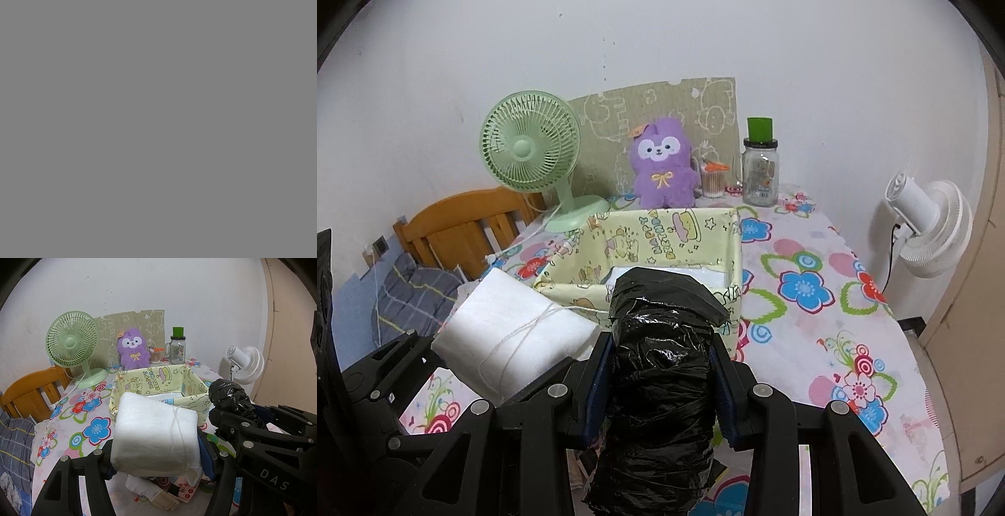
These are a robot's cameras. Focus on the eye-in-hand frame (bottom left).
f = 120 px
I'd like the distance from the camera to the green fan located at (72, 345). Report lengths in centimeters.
30.4 centimeters.
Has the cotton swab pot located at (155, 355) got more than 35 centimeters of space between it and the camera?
Yes.
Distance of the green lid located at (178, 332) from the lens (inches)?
19.3 inches.
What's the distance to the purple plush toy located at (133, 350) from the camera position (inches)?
19.5 inches.
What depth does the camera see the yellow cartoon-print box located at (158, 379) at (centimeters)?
33.7 centimeters.
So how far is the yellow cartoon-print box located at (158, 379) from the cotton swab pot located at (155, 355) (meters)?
0.284 meters.
